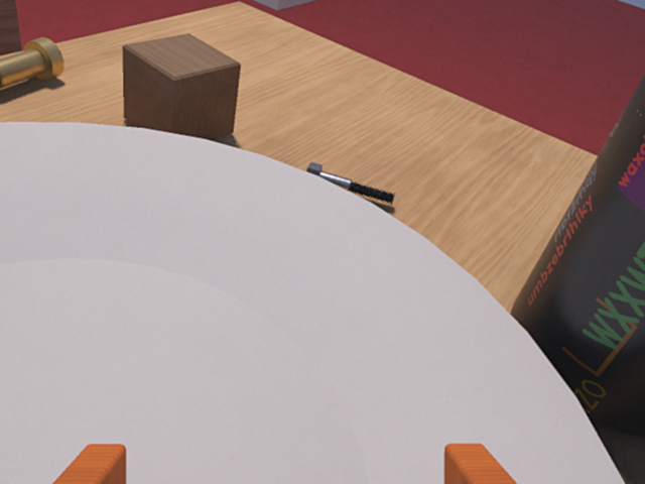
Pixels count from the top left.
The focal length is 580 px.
How distant is the plate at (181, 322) from the gripper fingertips?
=> 7.0 centimetres in a straight line.
What's the vertical misalignment between the gripper heading and the bolt at (350, 186), seen in the wrist cam?
=> Estimate: 6.7 centimetres up.
How far laterally do the gripper fingers have to travel to be aligned with the bolt at (350, 186)?
=> 2.7 centimetres to the right, roughly.
